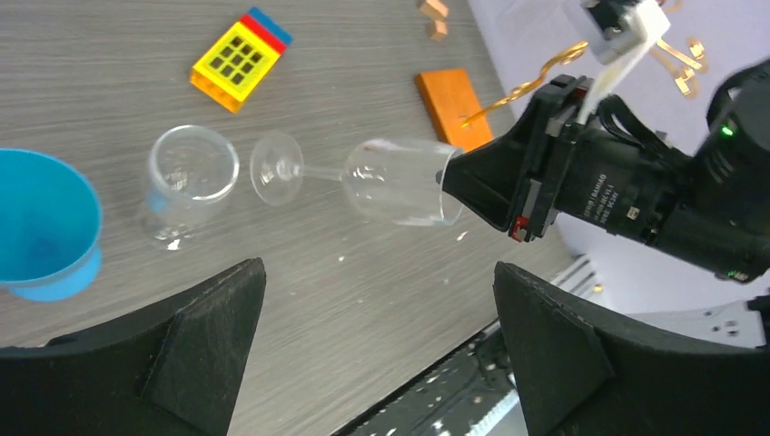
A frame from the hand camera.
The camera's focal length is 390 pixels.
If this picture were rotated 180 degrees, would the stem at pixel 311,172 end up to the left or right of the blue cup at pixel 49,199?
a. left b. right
a
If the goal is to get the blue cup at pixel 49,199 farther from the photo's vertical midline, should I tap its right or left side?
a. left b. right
b
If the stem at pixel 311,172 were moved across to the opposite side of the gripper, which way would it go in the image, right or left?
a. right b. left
a
